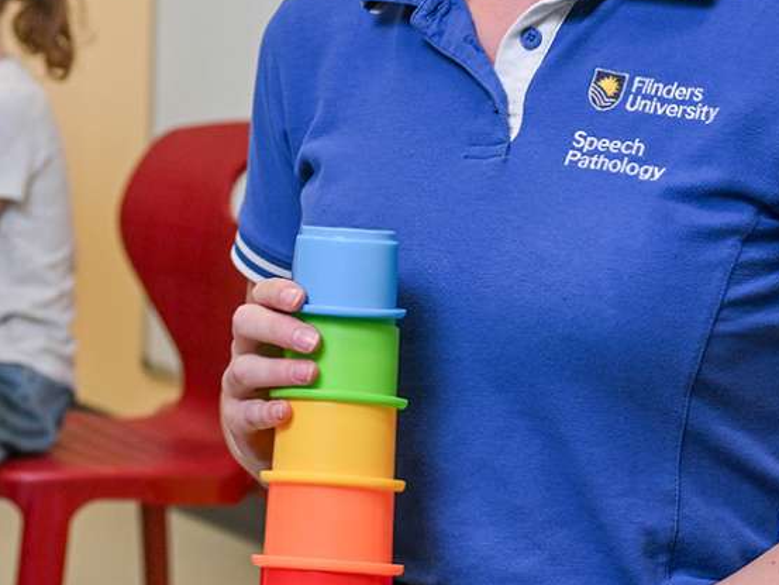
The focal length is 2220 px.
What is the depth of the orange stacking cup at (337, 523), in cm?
121.9
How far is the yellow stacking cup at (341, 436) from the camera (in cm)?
122.9
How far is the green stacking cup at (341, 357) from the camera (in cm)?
123.5
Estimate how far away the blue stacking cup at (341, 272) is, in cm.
123.8
